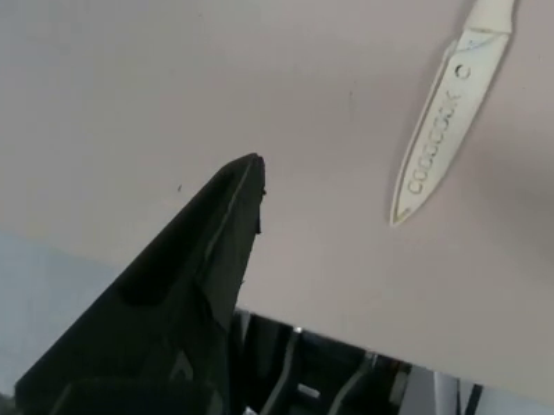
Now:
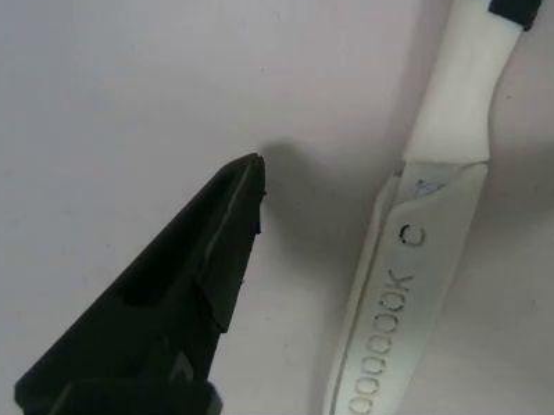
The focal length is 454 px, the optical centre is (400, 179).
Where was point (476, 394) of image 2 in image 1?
[491, 199]
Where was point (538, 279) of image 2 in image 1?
[537, 126]
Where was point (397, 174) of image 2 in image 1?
[458, 47]
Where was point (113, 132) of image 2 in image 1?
[303, 17]
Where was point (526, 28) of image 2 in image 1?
out of view
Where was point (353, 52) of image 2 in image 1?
out of view
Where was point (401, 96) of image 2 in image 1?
[466, 7]
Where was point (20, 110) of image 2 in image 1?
[257, 2]
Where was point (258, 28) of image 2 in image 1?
out of view
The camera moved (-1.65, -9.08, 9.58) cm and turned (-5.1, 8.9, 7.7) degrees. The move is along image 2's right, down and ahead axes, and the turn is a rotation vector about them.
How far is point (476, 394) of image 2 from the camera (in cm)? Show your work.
Same point in image 1: (491, 199)
Lens distortion: small
Without the rotation = (491, 199) rotated by (5.1, -8.9, -7.7) degrees = (419, 151)
Parallax in y = 151 - 394 = -243 px
Pixels from centre = 151 - 179 = -28 px
Depth = (focal length · move down - pixels from centre · move ahead) / parallax = (454 · (-9.08) - (-28) · 9.58) / (-243) = (-4122.32 - (-268.24)) / (-243) = -3854.08 / (-243) = 15.9 cm
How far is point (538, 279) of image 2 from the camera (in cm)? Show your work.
Same point in image 1: (537, 126)
Lens distortion: small
Without the rotation = (537, 126) rotated by (5.1, -8.9, -7.7) degrees = (454, 74)
Parallax in y = 74 - 279 = -205 px
Pixels from centre = 74 - 179 = -105 px
Depth = (focal length · move down - pixels from centre · move ahead) / parallax = (454 · (-9.08) - (-105) · 9.58) / (-205) = (-4122.32 - (-1005.9)) / (-205) = -3116.42 / (-205) = 15.2 cm
